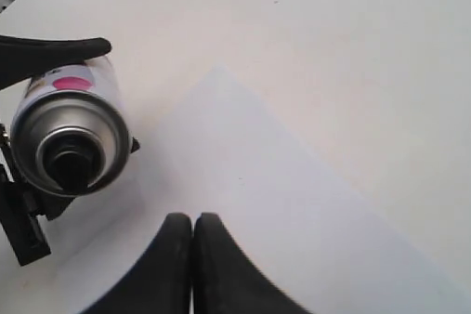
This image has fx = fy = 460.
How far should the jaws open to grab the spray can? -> 0.062 metres
